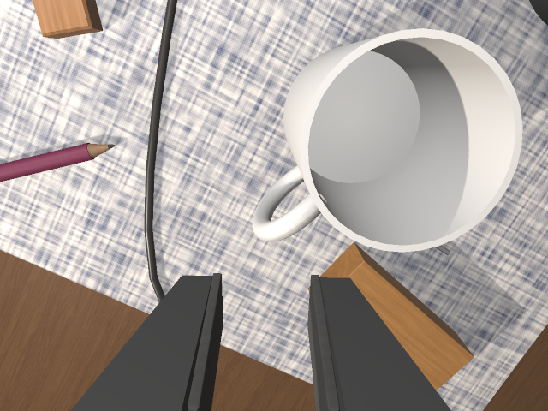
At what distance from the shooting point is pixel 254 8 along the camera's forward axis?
0.897 ft

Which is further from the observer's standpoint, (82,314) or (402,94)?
(82,314)

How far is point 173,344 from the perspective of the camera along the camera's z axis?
0.240 feet

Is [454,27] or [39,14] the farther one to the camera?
[454,27]

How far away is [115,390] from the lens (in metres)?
0.064

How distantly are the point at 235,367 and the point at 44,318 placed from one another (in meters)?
0.504

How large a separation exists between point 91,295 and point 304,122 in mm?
1134

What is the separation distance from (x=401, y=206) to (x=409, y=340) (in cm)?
10.7

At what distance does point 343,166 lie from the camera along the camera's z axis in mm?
297

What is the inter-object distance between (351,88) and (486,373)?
0.768ft

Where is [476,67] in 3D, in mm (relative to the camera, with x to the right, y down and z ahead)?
(80, -55, 187)

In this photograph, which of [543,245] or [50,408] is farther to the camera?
[50,408]

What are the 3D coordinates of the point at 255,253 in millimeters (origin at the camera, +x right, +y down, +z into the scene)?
(-12, 32, 316)

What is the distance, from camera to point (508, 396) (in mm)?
1311

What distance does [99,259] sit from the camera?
31.3cm

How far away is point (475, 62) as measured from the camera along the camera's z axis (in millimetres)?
182

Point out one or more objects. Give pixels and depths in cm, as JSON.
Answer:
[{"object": "block", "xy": [404, 317], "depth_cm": 29.7}, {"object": "mug", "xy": [397, 141], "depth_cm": 29.4}, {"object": "pen", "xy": [51, 160], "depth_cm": 28.3}]

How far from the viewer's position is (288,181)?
0.271 meters
